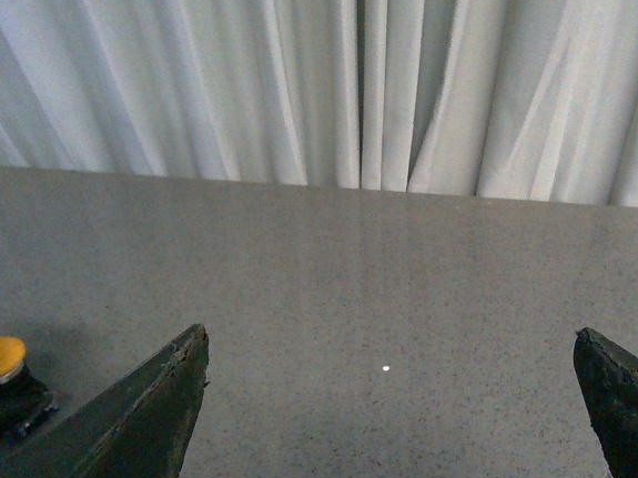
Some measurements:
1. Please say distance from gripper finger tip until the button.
35.7 centimetres
